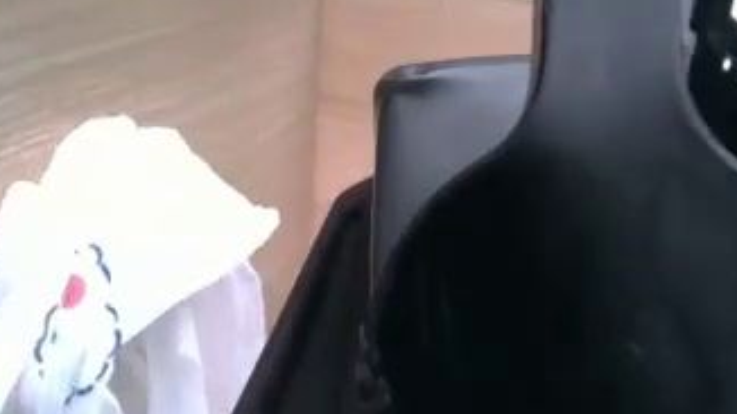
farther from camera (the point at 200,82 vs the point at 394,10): The point at 394,10
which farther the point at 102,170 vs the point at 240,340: The point at 240,340
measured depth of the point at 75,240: 29.1 cm
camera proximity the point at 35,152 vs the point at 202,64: The point at 35,152
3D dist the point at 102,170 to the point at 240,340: 21.9 cm
